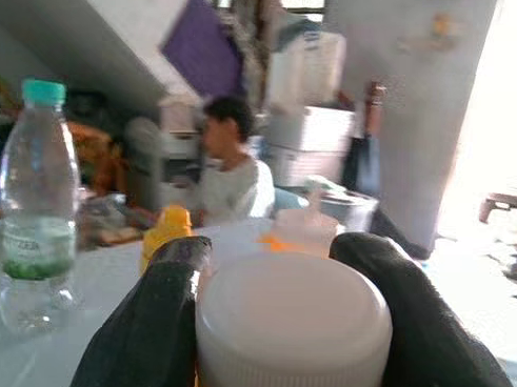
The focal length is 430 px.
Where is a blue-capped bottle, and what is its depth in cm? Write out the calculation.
Position in the image: (39, 178)
Opposite edges: (38, 80), (38, 330)
Apparent size = 330 - 80 = 250 px
Physical size ~ 21.3 cm
Distance from the camera = focal length * physical size / apparent size = 430 * 21.3 / 250 = 36.6 cm
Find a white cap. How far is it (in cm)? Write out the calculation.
Position in the image: (294, 326)
Opposite edges: (199, 357), (386, 357)
Apparent size = 386 - 199 = 187 px
Physical size ~ 2.7 cm
Distance from the camera = focal length * physical size / apparent size = 430 * 2.7 / 187 = 6.2 cm
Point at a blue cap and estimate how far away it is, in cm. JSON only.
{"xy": [37, 92], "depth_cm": 33.1}
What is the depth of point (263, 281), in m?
0.07
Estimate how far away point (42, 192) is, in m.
0.34
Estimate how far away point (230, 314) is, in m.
0.06
